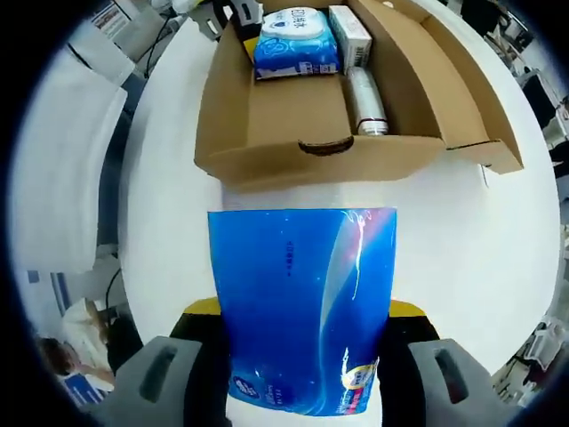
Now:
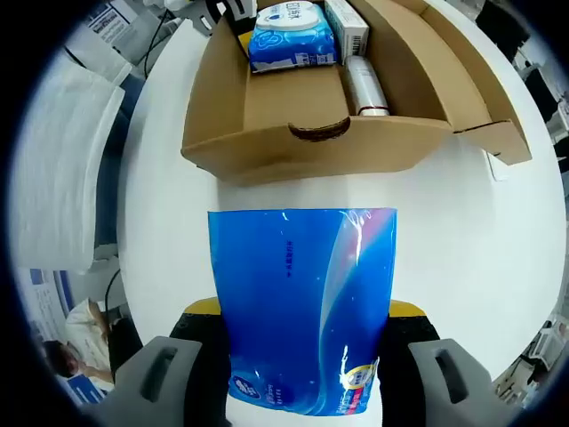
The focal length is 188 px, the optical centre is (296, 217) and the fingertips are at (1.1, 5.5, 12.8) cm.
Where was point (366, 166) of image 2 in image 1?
[366, 176]
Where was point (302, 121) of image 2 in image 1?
[305, 132]
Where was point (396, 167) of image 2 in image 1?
[393, 177]
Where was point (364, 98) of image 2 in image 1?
[364, 110]
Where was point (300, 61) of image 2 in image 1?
[304, 70]
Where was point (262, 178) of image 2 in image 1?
[268, 184]
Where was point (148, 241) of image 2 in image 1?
[148, 241]
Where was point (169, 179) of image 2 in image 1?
[171, 181]
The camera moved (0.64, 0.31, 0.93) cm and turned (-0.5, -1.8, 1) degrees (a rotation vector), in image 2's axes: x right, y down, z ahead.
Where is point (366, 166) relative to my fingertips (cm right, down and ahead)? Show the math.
Match in image 1: (366, 176)
Lens distortion: small
With the camera's turn undone = (366, 176) rotated by (0.5, 1.8, -1) degrees = (372, 172)
Shift in x = 372 − 366 = 6 px, too small to triangulate
Depth ≈ 14.0 cm
Right of the camera ≈ 5.6 cm
Down from the camera ≈ -4.1 cm
From the fingertips = (right, down, depth) − fingertips = (5.6, -4.1, 14.0) − (1.1, 5.5, 12.8) = (4.5, -9.6, 1.2) cm
Between the fingers? no
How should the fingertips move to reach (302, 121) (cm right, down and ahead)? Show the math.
Match in image 1: (305, 132)
Lens distortion: small
With the camera's turn undone = (305, 132) rotated by (0.5, 1.8, -1) degrees = (309, 130)
Shift in y = 130 − 121 = 9 px, too small to triangulate
Depth ≈ 17.2 cm
Right of the camera ≈ 0.6 cm
Down from the camera ≈ -9.7 cm
From the fingertips = (right, down, depth) − fingertips = (0.6, -9.7, 17.2) − (1.1, 5.5, 12.8) = (-0.5, -15.2, 4.4) cm
Between the fingers? no
